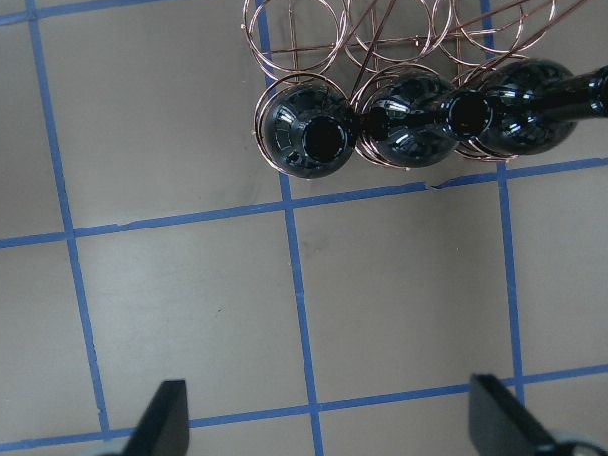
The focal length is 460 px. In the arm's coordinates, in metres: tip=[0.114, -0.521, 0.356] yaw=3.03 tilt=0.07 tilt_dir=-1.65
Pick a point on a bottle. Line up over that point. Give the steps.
Bottle: pixel (535, 96)
Spot straight below the gripper: (303, 254)
Gap right in the image ≈ 0.159 m
Gap up in the image ≈ 0.131 m
Image right, in the arm's axes = (cos(yaw), sin(yaw)) = (cos(3.03), sin(3.03)) = (-0.994, 0.111)
Image up, in the arm's axes = (-sin(yaw), cos(yaw)) = (-0.111, -0.994)
Move = gap right * image right + gap up * image up = 0.159 * (-0.994, 0.111) + 0.131 * (-0.111, -0.994) = (-0.173, -0.113) m
Target = tip + move = (0.114, -0.521) + (-0.173, -0.113) = (-0.059, -0.634) m
Distance to move = sqrt((-0.173)^2 + (-0.113)^2) = 0.207 m
Lined up before moving (within 0.02 m)? 0.207 >= 0.02, so no
